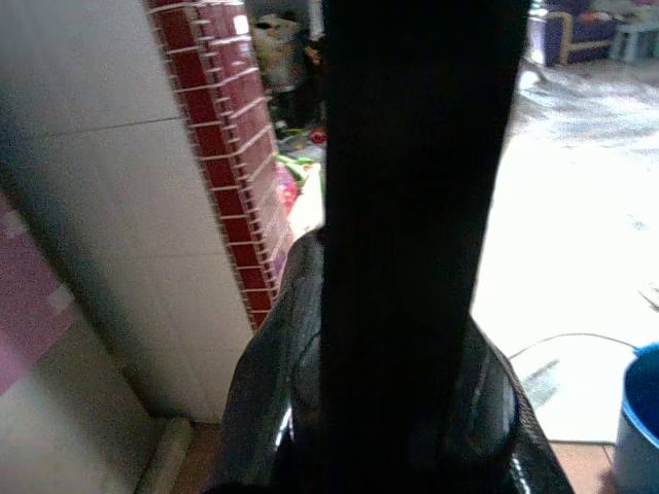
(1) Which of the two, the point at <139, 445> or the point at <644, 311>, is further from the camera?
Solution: the point at <644, 311>
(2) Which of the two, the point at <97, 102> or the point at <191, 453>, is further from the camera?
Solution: the point at <191, 453>
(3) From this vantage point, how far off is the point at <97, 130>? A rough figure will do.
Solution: 26 inches
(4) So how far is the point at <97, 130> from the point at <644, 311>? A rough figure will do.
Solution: 52 inches
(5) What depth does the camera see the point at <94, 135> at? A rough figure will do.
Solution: 26 inches
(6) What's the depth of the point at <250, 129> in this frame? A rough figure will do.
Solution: 27 inches
